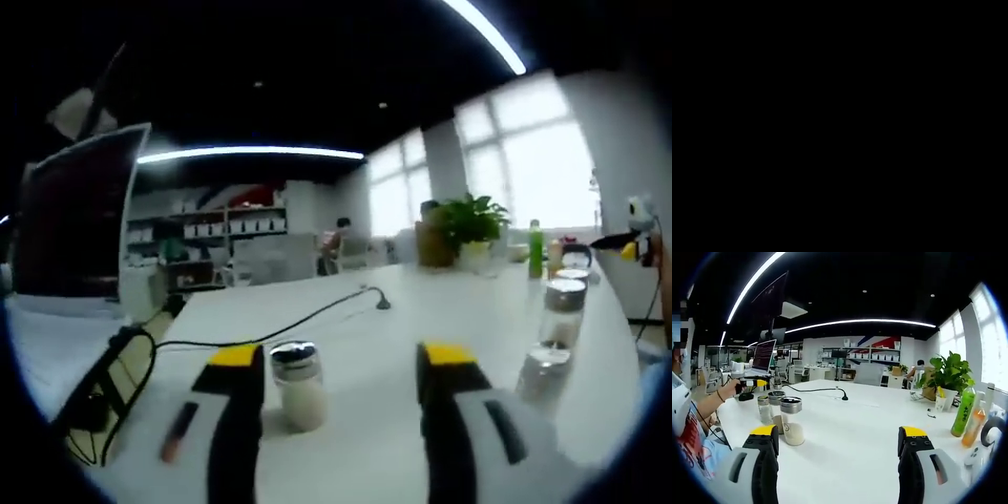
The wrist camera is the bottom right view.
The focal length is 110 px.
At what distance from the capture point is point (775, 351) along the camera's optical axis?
190.98 inches

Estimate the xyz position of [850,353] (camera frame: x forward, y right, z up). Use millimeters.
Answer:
(5321, 572, 1183)

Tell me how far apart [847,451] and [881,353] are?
5.10m

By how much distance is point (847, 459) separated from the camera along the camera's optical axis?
204 mm

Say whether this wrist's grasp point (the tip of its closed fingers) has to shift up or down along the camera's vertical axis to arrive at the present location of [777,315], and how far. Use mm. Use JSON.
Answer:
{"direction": "up", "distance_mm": 426}

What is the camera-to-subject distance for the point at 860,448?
24.0 cm

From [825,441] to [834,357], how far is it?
12.950 ft

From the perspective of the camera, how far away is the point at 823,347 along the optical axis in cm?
553.2

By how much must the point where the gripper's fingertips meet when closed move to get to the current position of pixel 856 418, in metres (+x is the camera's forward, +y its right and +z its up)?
(0.290, 0.060, -0.108)

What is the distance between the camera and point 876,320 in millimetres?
3136

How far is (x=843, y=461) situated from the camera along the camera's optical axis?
7.75 inches

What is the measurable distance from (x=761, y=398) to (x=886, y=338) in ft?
17.58

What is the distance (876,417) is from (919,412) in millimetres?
259

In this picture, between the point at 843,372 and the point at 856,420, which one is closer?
the point at 856,420

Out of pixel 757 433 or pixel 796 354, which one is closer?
pixel 757 433

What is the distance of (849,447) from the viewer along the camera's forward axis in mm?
248

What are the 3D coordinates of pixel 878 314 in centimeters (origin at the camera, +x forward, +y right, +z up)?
(306.9, 128.8, 210.1)

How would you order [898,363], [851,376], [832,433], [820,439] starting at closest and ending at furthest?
[820,439] < [832,433] < [898,363] < [851,376]

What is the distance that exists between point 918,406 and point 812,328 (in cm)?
533.6

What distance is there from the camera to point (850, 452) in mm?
226

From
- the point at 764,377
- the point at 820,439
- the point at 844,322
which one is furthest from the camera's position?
the point at 844,322

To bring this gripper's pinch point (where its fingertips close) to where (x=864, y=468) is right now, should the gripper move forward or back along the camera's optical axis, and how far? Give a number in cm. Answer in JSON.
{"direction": "forward", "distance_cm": 4.5}

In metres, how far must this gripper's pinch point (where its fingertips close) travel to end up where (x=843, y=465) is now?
0.14

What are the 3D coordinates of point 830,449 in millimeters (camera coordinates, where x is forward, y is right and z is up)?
(234, -22, -181)

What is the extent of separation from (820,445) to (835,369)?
4.30 metres

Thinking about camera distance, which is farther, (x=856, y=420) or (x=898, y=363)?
(x=898, y=363)

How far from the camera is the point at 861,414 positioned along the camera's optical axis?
17.88 inches
